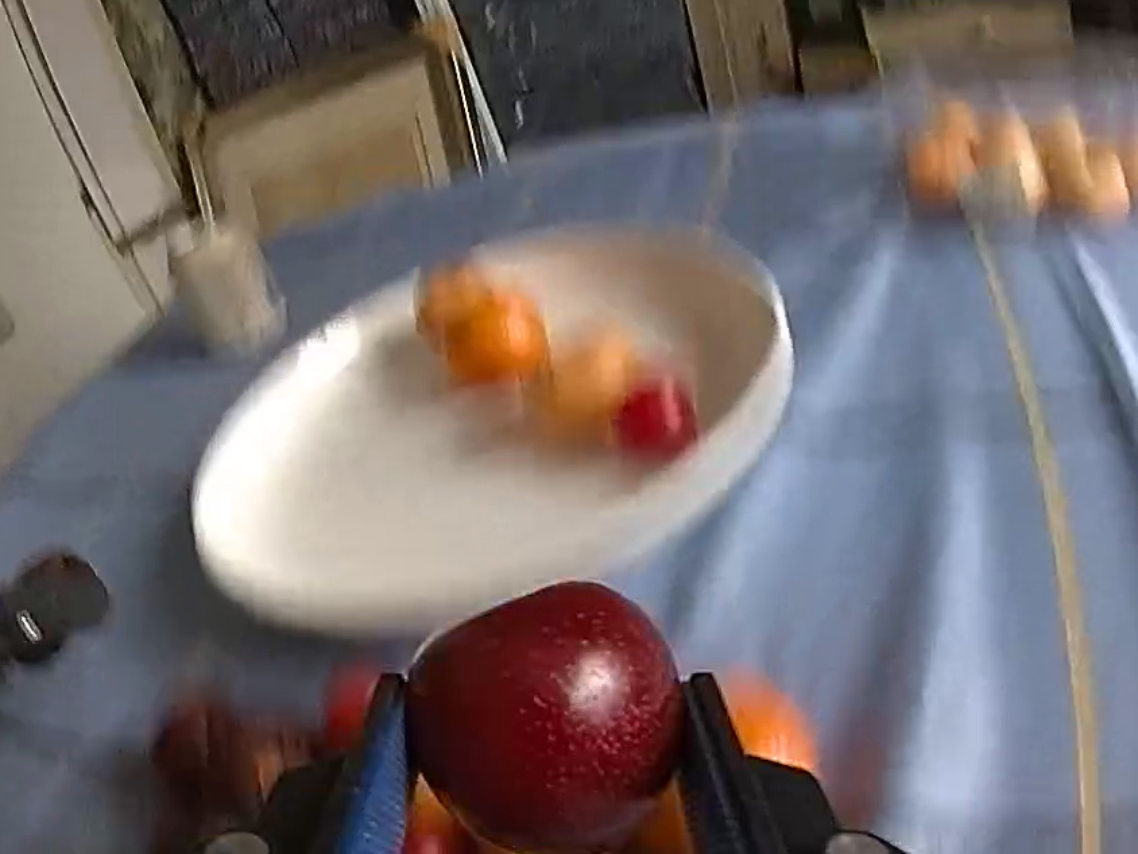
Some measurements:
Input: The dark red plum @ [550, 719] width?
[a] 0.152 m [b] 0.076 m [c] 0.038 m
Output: [c]
